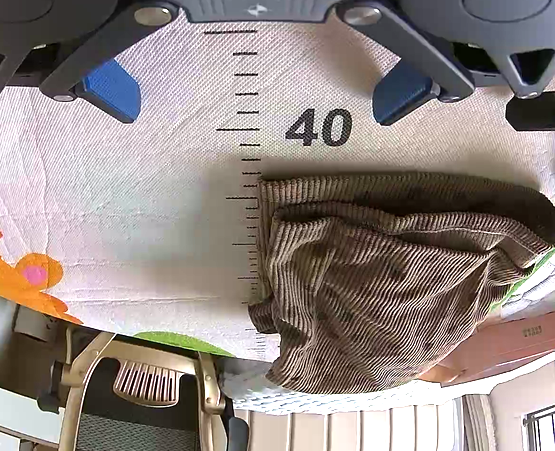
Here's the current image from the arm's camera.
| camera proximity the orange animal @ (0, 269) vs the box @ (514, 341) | the orange animal |
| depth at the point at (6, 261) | 10 in |
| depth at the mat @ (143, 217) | 8 in |
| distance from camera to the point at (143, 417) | 35 in |
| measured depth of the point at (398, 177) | 7 in |
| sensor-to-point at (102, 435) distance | 31 in |
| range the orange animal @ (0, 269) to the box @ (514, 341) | 26 in |
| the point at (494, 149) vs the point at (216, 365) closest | the point at (494, 149) |
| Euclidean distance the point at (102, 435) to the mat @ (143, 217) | 36 in |
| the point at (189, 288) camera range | 11 in |
